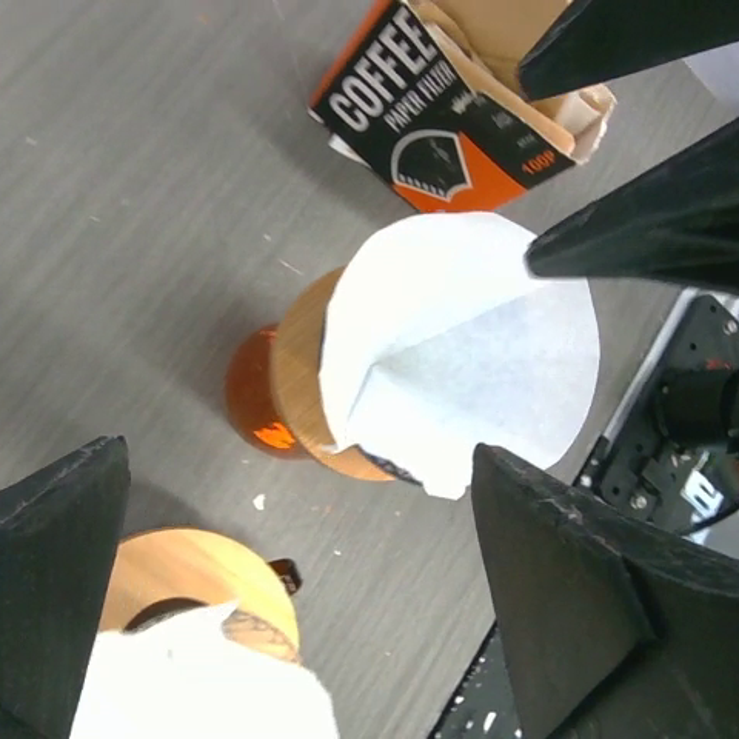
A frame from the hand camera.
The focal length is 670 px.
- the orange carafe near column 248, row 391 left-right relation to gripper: left
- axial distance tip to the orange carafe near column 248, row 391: 16.9 cm
